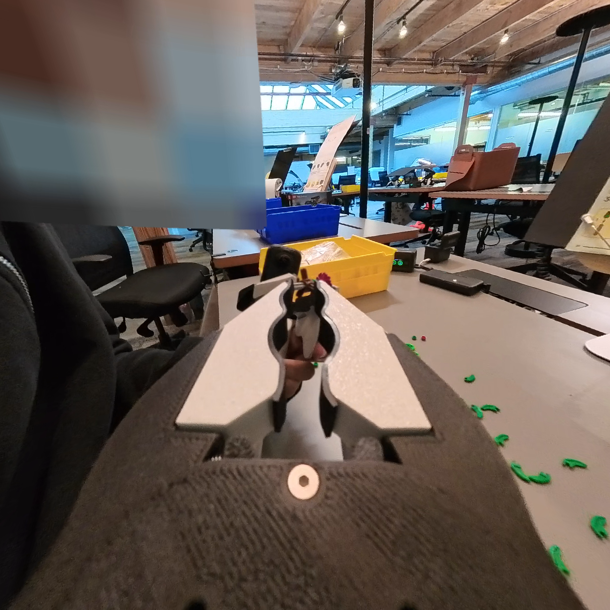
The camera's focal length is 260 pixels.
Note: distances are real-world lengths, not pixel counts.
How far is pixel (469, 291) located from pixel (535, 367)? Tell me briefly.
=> It's about 24.1 cm.
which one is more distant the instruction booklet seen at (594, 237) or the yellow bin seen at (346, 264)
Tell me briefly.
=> I'd go with the yellow bin.
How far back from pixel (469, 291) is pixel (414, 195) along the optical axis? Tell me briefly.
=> Looks like 192.9 cm.
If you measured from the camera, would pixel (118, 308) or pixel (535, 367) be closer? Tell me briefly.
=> Should be pixel (535, 367).
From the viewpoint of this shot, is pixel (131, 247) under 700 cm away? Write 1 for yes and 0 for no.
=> 1
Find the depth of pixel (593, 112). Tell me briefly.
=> Around 436.7 cm.
